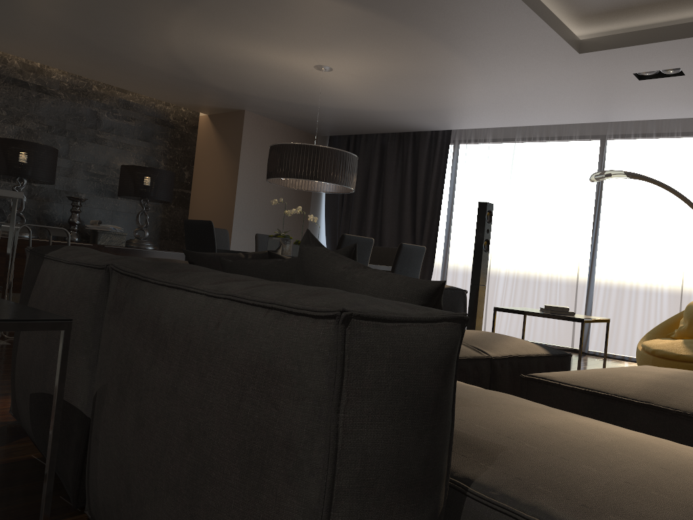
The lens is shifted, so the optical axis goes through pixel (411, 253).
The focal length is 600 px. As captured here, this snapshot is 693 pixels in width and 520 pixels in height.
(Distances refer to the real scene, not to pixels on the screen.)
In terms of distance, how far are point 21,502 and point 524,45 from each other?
4080mm

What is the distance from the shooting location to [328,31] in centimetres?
456

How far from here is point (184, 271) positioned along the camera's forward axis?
1.43 meters

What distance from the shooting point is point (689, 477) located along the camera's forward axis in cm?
108

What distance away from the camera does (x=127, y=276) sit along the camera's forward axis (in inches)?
58.8

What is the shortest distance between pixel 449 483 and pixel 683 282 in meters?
5.85

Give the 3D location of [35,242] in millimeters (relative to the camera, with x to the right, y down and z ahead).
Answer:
(-3659, -110, 5787)

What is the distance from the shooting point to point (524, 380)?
2320 mm

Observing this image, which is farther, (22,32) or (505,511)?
(22,32)

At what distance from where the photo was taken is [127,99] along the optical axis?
7.12m

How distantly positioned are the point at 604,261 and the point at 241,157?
447 centimetres

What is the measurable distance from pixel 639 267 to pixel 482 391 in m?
5.25

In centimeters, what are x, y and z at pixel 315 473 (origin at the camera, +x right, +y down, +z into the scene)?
(-14, 31, 83)

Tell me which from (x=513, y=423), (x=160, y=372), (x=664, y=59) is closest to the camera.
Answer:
(x=160, y=372)

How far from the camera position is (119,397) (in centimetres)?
130

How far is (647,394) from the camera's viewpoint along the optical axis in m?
2.03

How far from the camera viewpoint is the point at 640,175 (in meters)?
5.10

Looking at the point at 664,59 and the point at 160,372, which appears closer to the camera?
the point at 160,372

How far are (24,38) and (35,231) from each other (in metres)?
2.05

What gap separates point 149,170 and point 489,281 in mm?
4183

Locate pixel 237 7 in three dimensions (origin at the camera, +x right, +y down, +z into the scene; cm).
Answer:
(-125, -177, 428)

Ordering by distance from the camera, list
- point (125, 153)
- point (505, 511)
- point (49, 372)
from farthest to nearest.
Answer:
point (125, 153) → point (49, 372) → point (505, 511)

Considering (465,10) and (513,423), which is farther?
(465,10)
